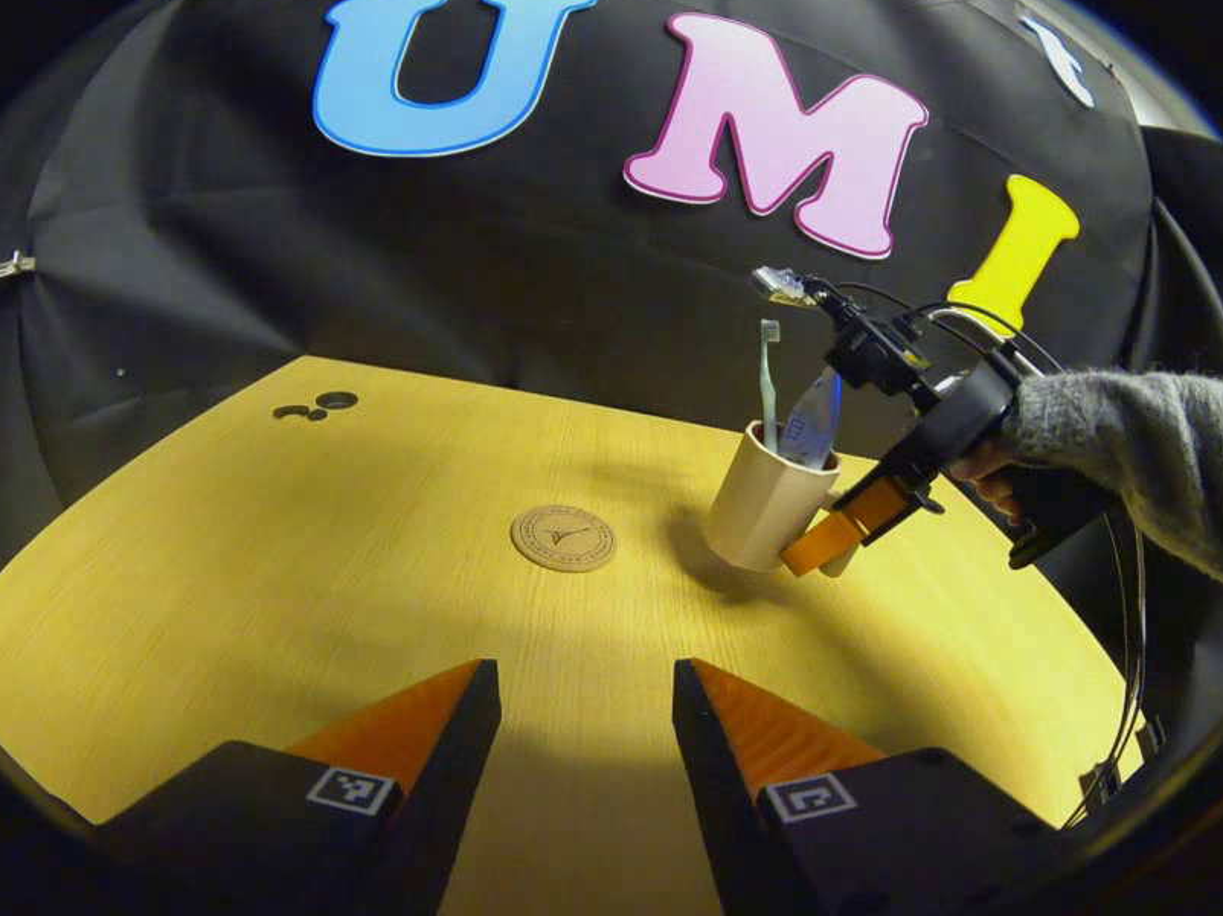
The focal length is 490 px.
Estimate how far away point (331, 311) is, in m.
0.60
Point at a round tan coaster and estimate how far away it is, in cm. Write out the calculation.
Position in the image: (564, 538)
Edges: (511, 538), (616, 538)
Span in pixels = 616 − 511 = 105 px
Physical span ≈ 9.2 cm
Depth = focal length × physical span / span in pixels = 490 × 9.2 / 105 = 42.9 cm
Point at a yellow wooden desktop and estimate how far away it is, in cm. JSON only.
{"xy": [261, 576], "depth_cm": 28.2}
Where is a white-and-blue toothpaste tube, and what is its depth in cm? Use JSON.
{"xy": [812, 421], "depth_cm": 33.1}
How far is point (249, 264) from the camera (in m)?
0.51
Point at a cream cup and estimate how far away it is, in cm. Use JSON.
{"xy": [764, 500], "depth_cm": 34.0}
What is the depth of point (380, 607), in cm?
29.4
